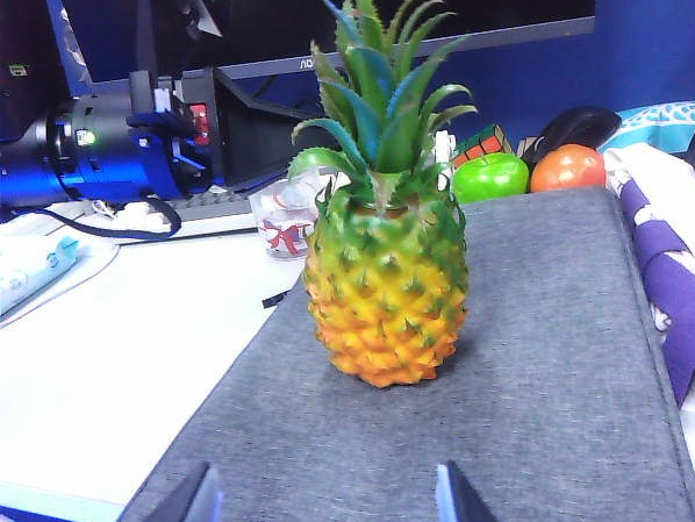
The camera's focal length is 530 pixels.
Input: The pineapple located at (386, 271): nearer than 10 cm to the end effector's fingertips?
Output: No.
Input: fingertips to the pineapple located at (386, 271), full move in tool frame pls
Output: Right: 0.9 cm, then down: 6.7 cm, then forward: 17.3 cm.
